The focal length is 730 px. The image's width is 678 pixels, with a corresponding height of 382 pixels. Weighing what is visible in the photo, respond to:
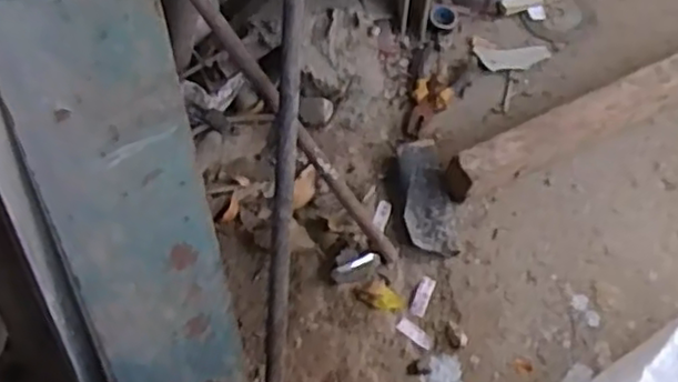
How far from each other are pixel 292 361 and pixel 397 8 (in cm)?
47.7

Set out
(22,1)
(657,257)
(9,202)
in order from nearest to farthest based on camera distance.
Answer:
(22,1) < (9,202) < (657,257)

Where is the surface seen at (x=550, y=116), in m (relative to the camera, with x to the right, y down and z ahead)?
(0.246, -0.088, 0.866)

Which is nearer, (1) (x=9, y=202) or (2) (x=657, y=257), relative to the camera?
(1) (x=9, y=202)

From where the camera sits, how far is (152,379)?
54.8cm

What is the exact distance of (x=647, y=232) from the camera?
88.3 centimetres

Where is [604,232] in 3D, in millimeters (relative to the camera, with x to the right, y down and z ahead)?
(308, 47, 880)

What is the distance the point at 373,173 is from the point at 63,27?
1.806 feet

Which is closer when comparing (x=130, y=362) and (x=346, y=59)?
(x=130, y=362)

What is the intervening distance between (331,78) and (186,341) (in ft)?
1.412

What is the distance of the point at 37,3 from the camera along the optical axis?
0.367m

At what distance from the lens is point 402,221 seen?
0.851 metres

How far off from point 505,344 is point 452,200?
17.6 cm

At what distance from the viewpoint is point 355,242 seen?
0.844m

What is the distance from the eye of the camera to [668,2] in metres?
1.030

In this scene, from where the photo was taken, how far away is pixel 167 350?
540mm

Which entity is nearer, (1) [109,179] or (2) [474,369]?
(1) [109,179]

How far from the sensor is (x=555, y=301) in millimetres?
833

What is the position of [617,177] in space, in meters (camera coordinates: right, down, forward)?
(0.339, -0.018, 0.919)

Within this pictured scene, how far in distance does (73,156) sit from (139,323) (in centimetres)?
14.5

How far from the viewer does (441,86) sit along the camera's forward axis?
954mm

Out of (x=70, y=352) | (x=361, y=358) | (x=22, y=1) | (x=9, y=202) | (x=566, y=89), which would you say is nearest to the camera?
(x=22, y=1)

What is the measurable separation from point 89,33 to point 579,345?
2.066ft
